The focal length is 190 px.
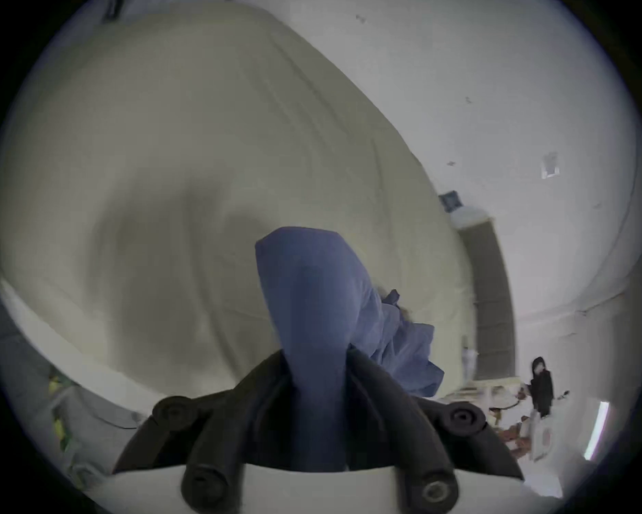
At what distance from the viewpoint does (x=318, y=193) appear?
0.263 m

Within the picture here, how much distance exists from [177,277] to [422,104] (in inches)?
47.15

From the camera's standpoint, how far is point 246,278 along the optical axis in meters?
0.171

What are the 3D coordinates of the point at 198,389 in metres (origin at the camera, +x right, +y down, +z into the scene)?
(-0.100, 0.108, 0.113)

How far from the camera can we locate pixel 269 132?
22.7 centimetres

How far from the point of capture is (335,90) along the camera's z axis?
1.432 ft

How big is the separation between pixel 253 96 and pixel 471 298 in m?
1.350

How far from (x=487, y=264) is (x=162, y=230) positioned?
5.166ft

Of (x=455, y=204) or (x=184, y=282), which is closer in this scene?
(x=184, y=282)

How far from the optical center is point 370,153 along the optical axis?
1.422 ft

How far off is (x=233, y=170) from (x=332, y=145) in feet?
0.703

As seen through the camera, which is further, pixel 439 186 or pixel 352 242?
pixel 439 186

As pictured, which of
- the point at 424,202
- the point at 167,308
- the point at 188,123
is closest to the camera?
the point at 167,308

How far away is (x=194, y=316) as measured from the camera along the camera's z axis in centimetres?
13.1

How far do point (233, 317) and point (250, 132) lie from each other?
21.9 cm

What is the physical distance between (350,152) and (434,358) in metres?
0.571

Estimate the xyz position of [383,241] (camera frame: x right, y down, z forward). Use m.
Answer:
(0.119, -0.028, 0.354)

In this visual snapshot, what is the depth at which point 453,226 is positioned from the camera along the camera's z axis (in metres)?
1.124

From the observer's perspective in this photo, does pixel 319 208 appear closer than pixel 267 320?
No

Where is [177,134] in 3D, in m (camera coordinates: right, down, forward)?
(-0.153, -0.129, 0.142)

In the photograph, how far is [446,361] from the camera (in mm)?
519

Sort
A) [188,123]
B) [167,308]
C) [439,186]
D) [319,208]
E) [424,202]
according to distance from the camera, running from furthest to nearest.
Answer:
1. [439,186]
2. [424,202]
3. [319,208]
4. [188,123]
5. [167,308]

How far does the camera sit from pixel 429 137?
2.856 ft
